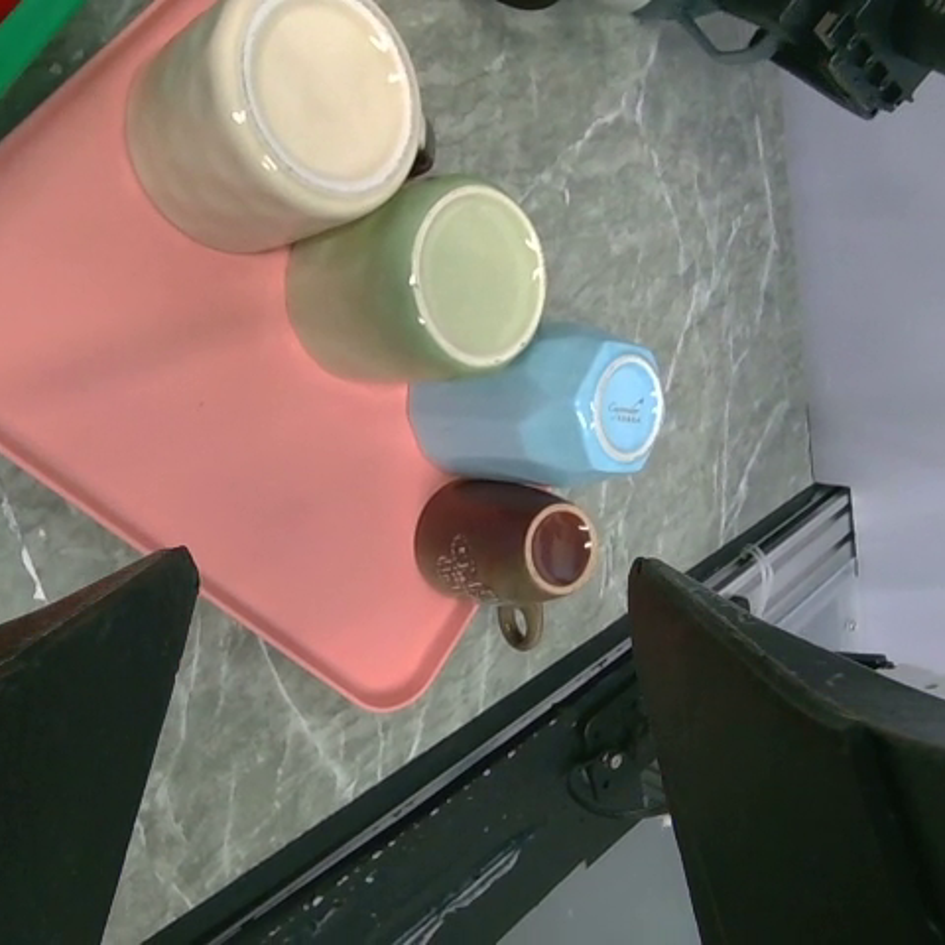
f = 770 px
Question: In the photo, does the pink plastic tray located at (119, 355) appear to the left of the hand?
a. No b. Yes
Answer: b

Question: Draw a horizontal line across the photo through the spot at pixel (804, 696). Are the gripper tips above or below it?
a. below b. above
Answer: b

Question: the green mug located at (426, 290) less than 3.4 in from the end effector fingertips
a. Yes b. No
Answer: b

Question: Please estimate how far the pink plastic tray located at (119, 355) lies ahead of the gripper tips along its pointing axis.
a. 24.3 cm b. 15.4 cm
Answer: b

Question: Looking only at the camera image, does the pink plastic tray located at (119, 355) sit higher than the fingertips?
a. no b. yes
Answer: b

